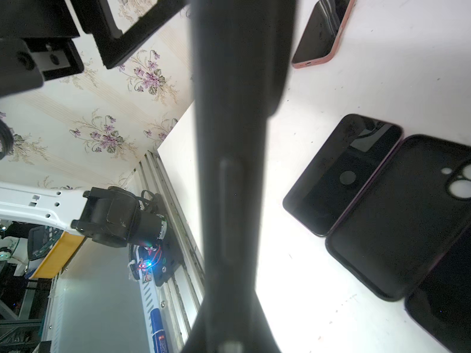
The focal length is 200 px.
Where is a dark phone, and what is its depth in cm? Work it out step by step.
Position in the image: (361, 142)
Opposite edges: (300, 221), (377, 120)
Apparent size = sqrt((377 - 300)^2 + (221 - 120)^2) = 127 px
Real size ≈ 14.7 cm
Depth = focal length * real size / apparent size = 200 * 14.7 / 127 = 23.1 cm
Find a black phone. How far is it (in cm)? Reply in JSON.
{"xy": [458, 304], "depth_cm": 15.3}
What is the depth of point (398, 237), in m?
0.189
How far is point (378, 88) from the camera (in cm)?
26.2
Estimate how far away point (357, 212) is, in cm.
21.8
